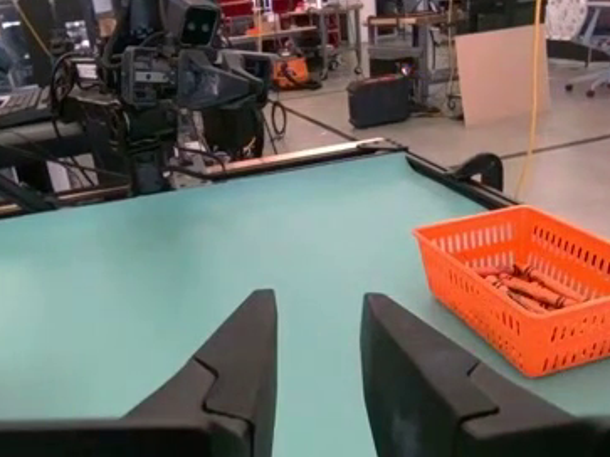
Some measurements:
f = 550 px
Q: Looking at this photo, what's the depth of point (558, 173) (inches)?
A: About 129.8 in from the camera.
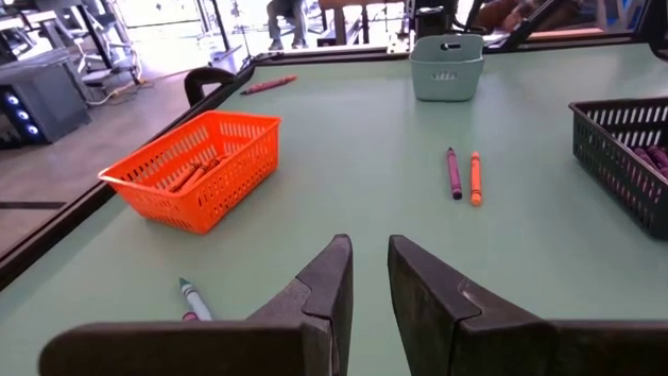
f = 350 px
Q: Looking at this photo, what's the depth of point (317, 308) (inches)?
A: About 2.4 in from the camera.
